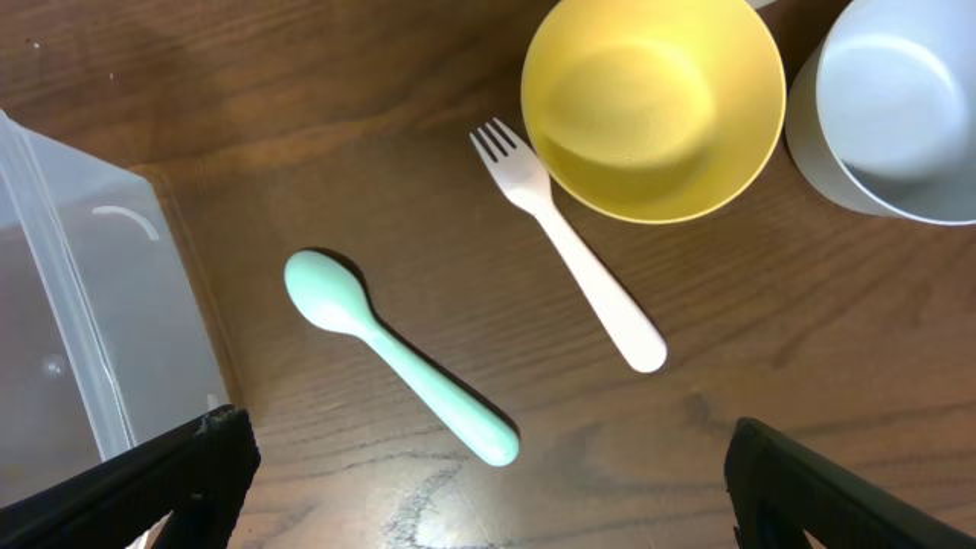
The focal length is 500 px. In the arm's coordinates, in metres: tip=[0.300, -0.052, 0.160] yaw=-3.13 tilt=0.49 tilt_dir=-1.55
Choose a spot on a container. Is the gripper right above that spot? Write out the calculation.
Container: pixel (110, 372)
Spot straight below the gripper: (487, 356)
Gap right in the image ≈ -0.134 m
Gap up in the image ≈ 0.004 m
Image right, in the arm's axes = (cos(yaw), sin(yaw)) = (cos(-3.13), sin(-3.13)) = (-1.000, -0.012)
Image up, in the arm's axes = (-sin(yaw), cos(yaw)) = (0.012, -1.000)
Move = gap right × image right + gap up × image up = -0.134 × (-1.000, -0.012) + 0.004 × (0.012, -1.000) = (0.134, -0.002) m
Target = tip + move = (0.300, -0.052) + (0.134, -0.002) = (0.434, -0.054) m
Length of the move = √(0.134² + (-0.002)²) = 0.134 m
Lined up (within 0.02 m)? 0.134 ≥ 0.02, so no
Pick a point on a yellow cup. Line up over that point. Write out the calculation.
Yellow cup: pixel (656, 83)
Spot straight below the gripper: (487, 356)
Gap right in the image ≈ 0.091 m
Gap up in the image ≈ 0.148 m
Image right, in the arm's axes = (cos(yaw), sin(yaw)) = (cos(-3.13), sin(-3.13)) = (-1.000, -0.012)
Image up, in the arm's axes = (-sin(yaw), cos(yaw)) = (0.012, -1.000)
Move = gap right × image right + gap up × image up = 0.091 × (-1.000, -0.012) + 0.148 × (0.012, -1.000) = (-0.089, -0.149) m
Target = tip + move = (0.300, -0.052) + (-0.089, -0.149) = (0.211, -0.201) m
Length of the move = √((-0.089)² + (-0.149)²) = 0.174 m
Lined up before moving (within 0.02 m)? 0.174 ≥ 0.02, so no
